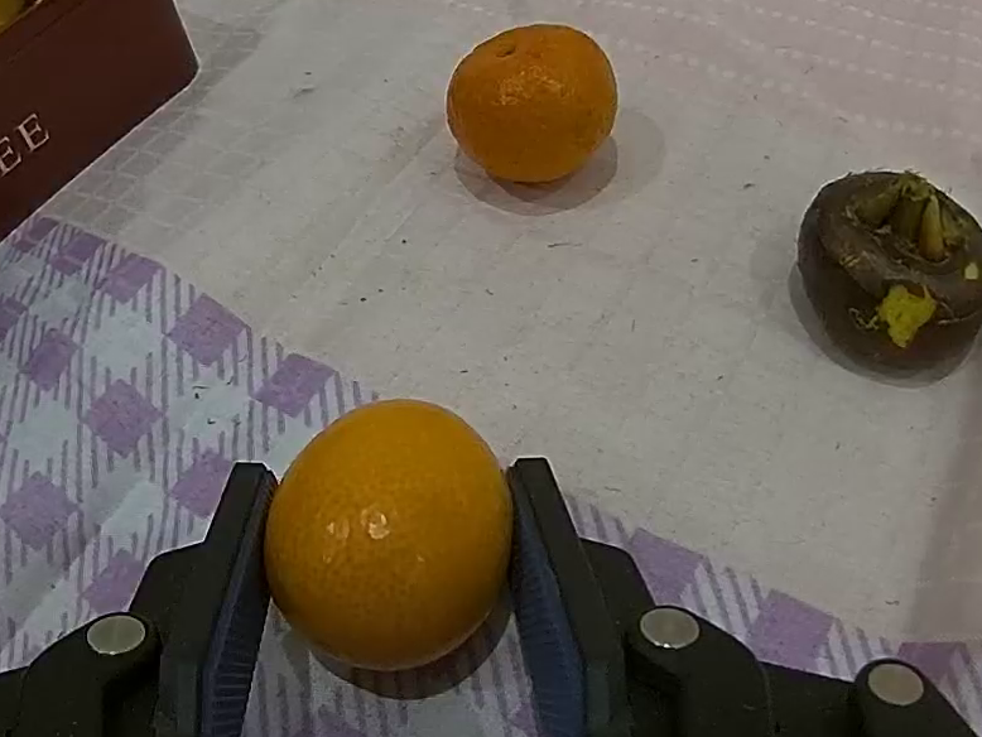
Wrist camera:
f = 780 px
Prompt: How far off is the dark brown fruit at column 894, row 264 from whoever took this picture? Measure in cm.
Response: That's 11.5 cm.

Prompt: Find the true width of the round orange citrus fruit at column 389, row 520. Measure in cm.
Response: My estimate is 3.3 cm.

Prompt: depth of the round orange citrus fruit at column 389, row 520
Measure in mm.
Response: 95 mm, roughly.

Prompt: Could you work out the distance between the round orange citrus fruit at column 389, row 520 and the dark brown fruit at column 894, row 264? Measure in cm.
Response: Looks like 9.6 cm.

